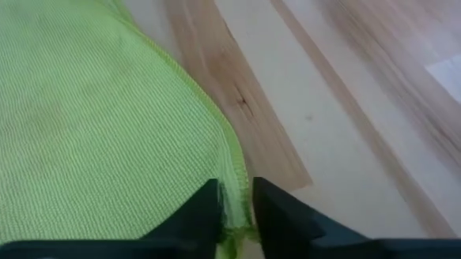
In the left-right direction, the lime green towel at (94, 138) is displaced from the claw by 78 millimetres to the left.
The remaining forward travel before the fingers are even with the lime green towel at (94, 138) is 44 millimetres.
